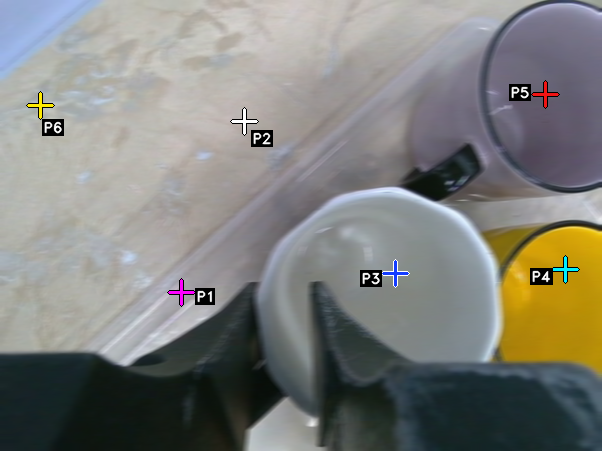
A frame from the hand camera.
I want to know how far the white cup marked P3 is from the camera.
Estimated at 0.157 metres.
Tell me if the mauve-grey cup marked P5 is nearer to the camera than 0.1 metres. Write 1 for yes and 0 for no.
0
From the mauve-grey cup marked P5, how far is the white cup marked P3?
0.157 metres or so.
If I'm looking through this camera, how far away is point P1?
About 0.222 metres from the camera.
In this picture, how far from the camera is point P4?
Roughly 0.196 metres.
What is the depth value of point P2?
Roughly 0.229 metres from the viewpoint.
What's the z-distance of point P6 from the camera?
Estimated at 0.212 metres.
